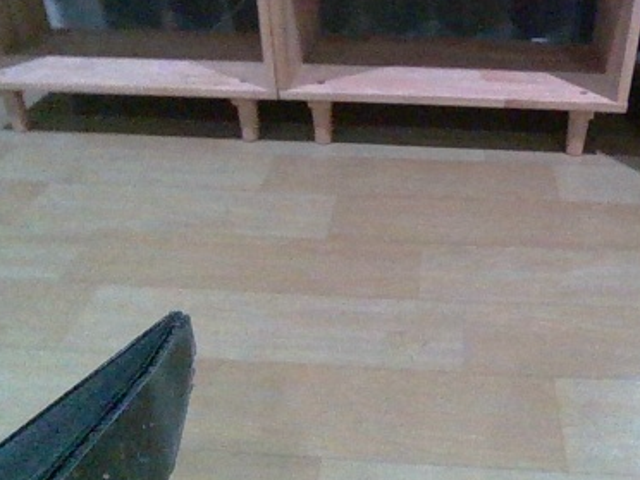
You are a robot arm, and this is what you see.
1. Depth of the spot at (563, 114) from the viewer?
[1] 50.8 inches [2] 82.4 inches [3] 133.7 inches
1
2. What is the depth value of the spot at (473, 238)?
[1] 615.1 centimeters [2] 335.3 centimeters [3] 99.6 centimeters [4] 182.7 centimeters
3
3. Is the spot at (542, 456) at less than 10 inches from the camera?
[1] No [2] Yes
1
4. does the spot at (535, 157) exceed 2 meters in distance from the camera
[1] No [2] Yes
1
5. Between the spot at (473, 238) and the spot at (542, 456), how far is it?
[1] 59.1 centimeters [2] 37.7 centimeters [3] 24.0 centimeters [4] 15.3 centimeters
2
